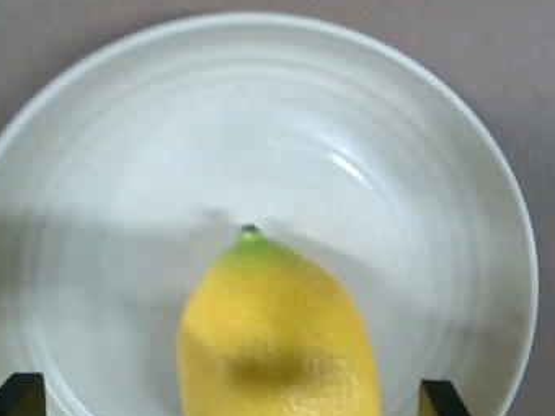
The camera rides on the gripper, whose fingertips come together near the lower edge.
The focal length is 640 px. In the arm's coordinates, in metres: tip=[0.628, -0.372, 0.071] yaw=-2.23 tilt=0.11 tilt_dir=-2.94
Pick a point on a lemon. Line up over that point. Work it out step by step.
Lemon: at (278, 379)
Spot straight below the gripper: (231, 380)
Gap right in the picture: about 0.013 m
Gap up in the picture: about 0.001 m
Picture right, in the arm's axes = (cos(yaw), sin(yaw)) = (cos(-2.23), sin(-2.23)) = (-0.612, -0.790)
Picture up, in the arm's axes = (-sin(yaw), cos(yaw)) = (0.790, -0.612)
Move = gap right * picture right + gap up * picture up = 0.013 * (-0.612, -0.790) + 0.001 * (0.790, -0.612) = (-0.007, -0.011) m
Goal = tip + move = (0.628, -0.372) + (-0.007, -0.011) = (0.621, -0.383) m
Length of the move = sqrt((-0.007)^2 + (-0.011)^2) = 0.013 m
Lined up before moving (within 0.02 m)? 0.013 < 0.02, so yes
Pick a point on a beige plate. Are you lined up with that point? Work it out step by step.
Beige plate: at (155, 147)
Spot straight below the gripper: (231, 380)
Gap right in the picture: about -0.022 m
Gap up in the picture: about 0.061 m
Picture right, in the arm's axes = (cos(yaw), sin(yaw)) = (cos(-2.23), sin(-2.23)) = (-0.612, -0.790)
Picture up, in the arm's axes = (-sin(yaw), cos(yaw)) = (0.790, -0.612)
Move = gap right * picture right + gap up * picture up = -0.022 * (-0.612, -0.790) + 0.061 * (0.790, -0.612) = (0.062, -0.020) m
Goal = tip + move = (0.628, -0.372) + (0.062, -0.020) = (0.690, -0.392) m
Length of the move = sqrt(0.062^2 + (-0.020)^2) = 0.065 m
Lined up (within 0.02 m)? 0.065 >= 0.02, so no
